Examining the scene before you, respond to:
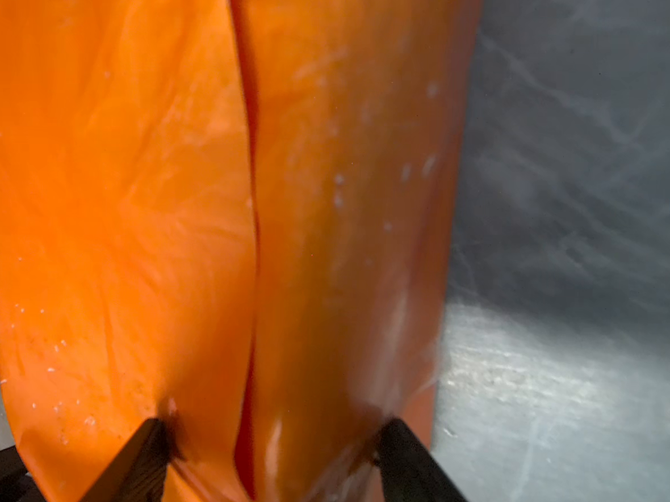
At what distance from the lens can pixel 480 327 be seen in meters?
0.130

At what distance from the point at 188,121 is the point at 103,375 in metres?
0.075

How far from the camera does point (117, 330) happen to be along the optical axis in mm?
89

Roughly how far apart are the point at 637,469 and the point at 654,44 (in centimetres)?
10.3

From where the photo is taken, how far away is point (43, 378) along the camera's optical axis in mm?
114

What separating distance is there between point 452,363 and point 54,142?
13.1 centimetres

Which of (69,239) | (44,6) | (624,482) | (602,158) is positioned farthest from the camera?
(624,482)

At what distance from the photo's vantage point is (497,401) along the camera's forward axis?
0.443 ft

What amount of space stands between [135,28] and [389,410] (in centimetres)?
9.4

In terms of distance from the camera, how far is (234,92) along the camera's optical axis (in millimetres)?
56

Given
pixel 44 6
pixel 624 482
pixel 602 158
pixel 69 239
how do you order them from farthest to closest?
pixel 624 482 > pixel 602 158 > pixel 69 239 > pixel 44 6

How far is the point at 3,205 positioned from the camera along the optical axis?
0.096 metres

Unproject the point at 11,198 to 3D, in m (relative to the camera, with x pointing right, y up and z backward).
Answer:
(-0.091, 0.013, -0.093)

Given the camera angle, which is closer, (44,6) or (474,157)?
(44,6)

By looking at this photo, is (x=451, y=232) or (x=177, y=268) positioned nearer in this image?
(x=177, y=268)

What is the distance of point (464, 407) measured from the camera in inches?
5.51

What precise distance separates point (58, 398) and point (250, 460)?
0.079 m

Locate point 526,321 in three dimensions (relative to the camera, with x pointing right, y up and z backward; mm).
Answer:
(54, -18, -124)

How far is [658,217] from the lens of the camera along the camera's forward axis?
0.346 ft

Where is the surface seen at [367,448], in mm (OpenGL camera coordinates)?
(6, -41, -91)

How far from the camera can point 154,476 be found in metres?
0.083

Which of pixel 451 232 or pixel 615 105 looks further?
pixel 451 232

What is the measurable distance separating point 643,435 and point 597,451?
0.012 meters
